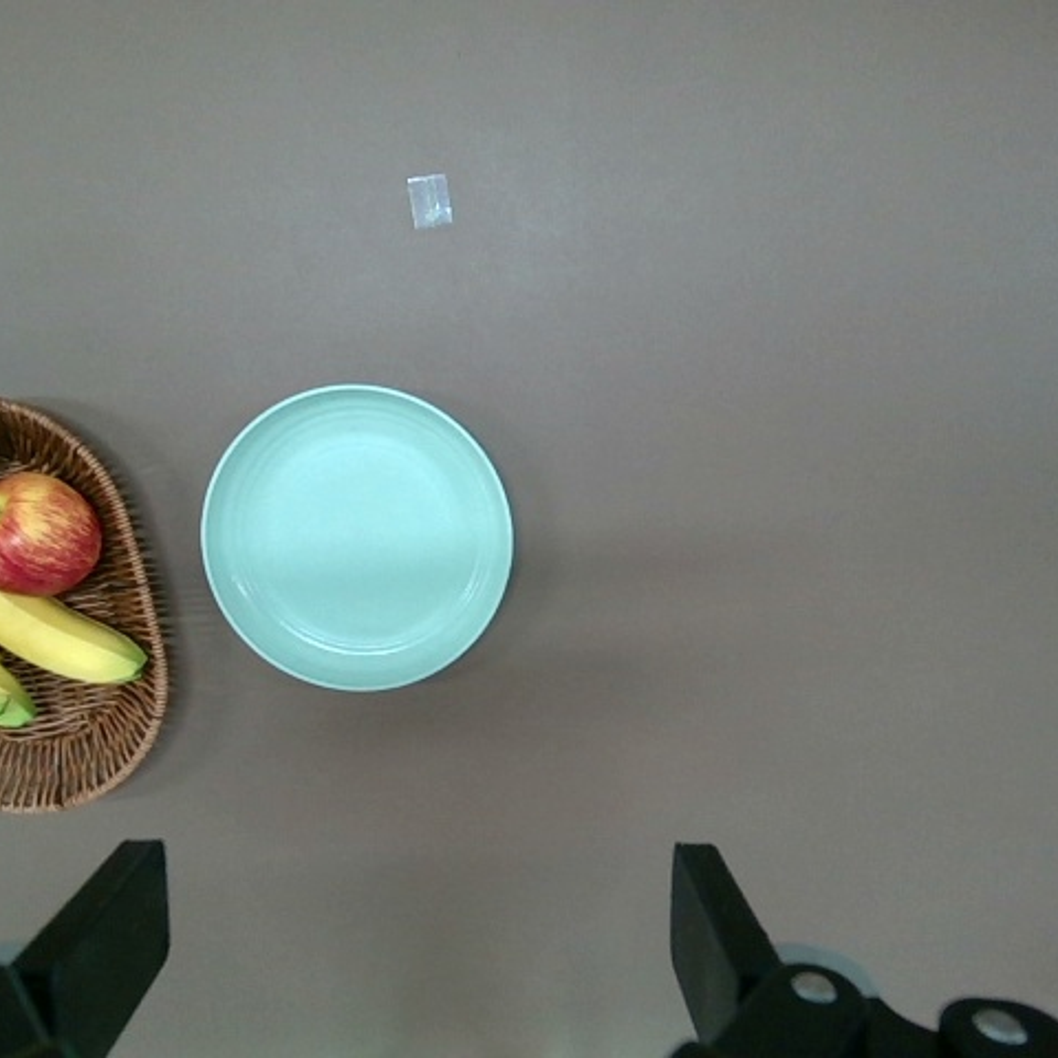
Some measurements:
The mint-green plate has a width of 20 centimeters.
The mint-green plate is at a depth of 56 centimeters.
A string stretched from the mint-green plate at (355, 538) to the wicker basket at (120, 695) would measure 19 centimeters.
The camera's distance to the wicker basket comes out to 58 centimeters.
